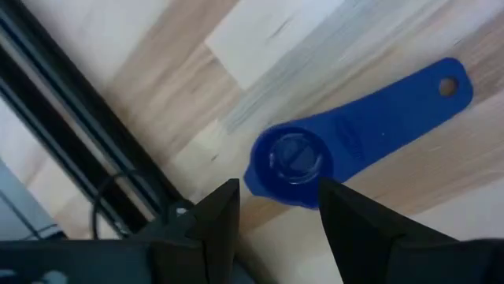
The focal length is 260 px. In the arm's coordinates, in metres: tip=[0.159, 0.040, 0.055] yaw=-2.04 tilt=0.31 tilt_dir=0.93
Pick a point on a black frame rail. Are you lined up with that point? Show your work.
Black frame rail: at (84, 108)
Going straight down, the gripper lands at: (298, 147)
Gap right in the picture ≈ -0.175 m
Gap up in the picture ≈ 0.020 m
Picture right, in the arm's axes = (cos(yaw), sin(yaw)) = (cos(-2.04), sin(-2.04)) = (-0.452, -0.892)
Picture up, in the arm's axes = (-sin(yaw), cos(yaw)) = (0.892, -0.452)
Move = gap right * picture right + gap up * picture up = -0.175 * (-0.452, -0.892) + 0.020 * (0.892, -0.452) = (0.097, 0.147) m
Target = tip + move = (0.159, 0.040) + (0.097, 0.147) = (0.256, 0.187) m
Distance to move = sqrt(0.097^2 + 0.147^2) = 0.176 m
Lined up (within 0.02 m)? 0.176 >= 0.02, so no
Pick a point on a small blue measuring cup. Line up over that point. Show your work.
Small blue measuring cup: at (293, 161)
Going straight down, the gripper lands at: (298, 147)
Gap right in the picture ≈ -0.003 m
Gap up in the picture ≈ -0.009 m
Picture right, in the arm's axes = (cos(yaw), sin(yaw)) = (cos(-2.04), sin(-2.04)) = (-0.452, -0.892)
Picture up, in the arm's axes = (-sin(yaw), cos(yaw)) = (0.892, -0.452)
Move = gap right * picture right + gap up * picture up = -0.003 * (-0.452, -0.892) + (-0.009) * (0.892, -0.452) = (-0.007, 0.007) m
Target = tip + move = (0.159, 0.040) + (-0.007, 0.007) = (0.152, 0.047) m
Distance to move = sqrt((-0.007)^2 + 0.007^2) = 0.010 m
Lined up to begin with (within 0.02 m)? 0.010 < 0.02, so yes
